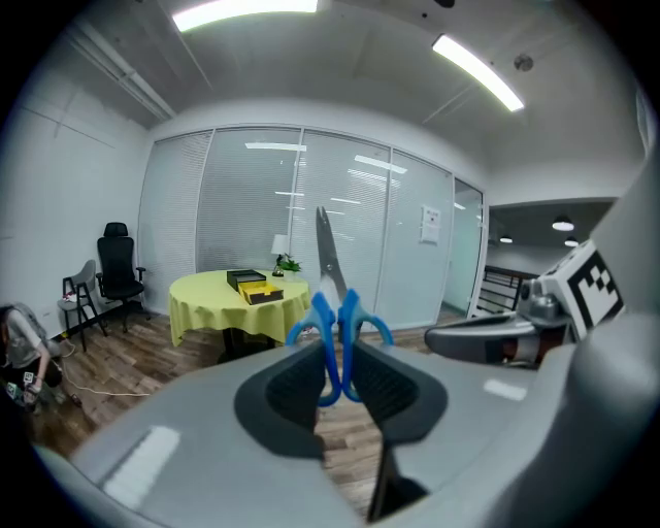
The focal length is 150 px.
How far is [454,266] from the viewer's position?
2102mm

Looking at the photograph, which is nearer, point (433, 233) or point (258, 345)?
point (258, 345)

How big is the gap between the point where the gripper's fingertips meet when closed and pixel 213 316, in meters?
0.75

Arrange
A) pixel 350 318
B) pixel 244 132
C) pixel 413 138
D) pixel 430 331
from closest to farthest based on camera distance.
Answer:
pixel 350 318 < pixel 430 331 < pixel 244 132 < pixel 413 138

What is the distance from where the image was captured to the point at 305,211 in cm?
158.9

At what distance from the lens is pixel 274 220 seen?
5.071 feet

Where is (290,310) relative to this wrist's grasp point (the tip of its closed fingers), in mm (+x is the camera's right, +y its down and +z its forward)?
(-249, 220, 745)

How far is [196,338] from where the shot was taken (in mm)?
1231

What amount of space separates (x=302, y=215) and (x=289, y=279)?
757 mm

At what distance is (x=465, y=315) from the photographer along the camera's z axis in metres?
2.32

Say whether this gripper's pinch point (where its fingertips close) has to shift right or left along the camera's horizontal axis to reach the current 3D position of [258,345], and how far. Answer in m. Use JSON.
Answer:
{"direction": "left", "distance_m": 0.733}

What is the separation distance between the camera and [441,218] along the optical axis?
1901 millimetres

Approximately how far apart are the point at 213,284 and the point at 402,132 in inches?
106.21

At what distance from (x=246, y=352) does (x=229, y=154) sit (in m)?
2.08

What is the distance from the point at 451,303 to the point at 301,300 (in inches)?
101.19

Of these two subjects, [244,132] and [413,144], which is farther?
[413,144]

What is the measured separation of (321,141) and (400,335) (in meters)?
2.55

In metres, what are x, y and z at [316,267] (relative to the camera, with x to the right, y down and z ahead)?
(-0.177, 0.046, 1.686)

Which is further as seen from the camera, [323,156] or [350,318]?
[323,156]

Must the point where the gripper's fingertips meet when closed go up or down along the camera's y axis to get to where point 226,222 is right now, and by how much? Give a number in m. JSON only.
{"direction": "up", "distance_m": 0.495}

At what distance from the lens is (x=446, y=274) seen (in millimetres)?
2025

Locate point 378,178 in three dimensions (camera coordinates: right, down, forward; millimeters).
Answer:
(554, -1006, 1675)

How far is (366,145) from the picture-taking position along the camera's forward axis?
1.59m

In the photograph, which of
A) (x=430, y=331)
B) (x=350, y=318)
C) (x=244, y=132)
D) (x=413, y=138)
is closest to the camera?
(x=350, y=318)

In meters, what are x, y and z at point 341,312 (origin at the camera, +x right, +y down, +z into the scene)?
(0.007, 0.035, 0.107)

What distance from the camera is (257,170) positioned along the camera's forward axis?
1.43 metres

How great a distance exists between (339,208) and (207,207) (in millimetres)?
1467
